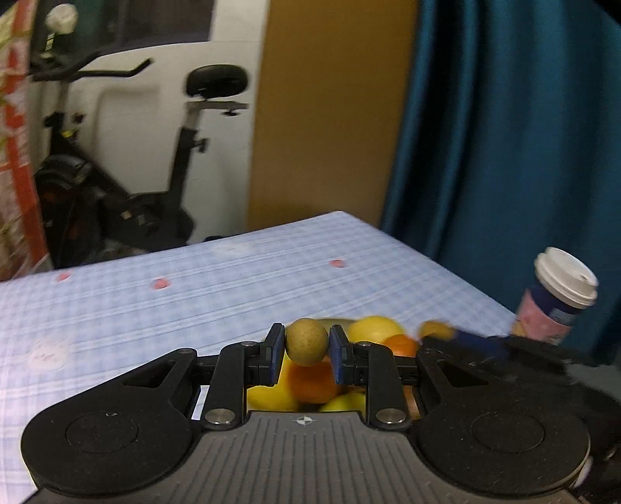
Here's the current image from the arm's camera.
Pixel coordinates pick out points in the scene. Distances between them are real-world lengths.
### How far apart, point to point, are the spot at pixel [92, 92] and the spot at pixel [305, 155]?
Roughly 94.5 cm

### hey which is further back, the spot at pixel [92, 92] or the spot at pixel [305, 155]
The spot at pixel [92, 92]

### From this vantage point, how far off is the spot at pixel [163, 322]?
Roughly 28.5 cm

### Relative to the camera, is the spot at pixel [440, 389] nearer than the spot at pixel [310, 243]?
Yes

### Out of the spot at pixel [526, 304] and the spot at pixel [416, 30], which is closer in?
The spot at pixel [526, 304]

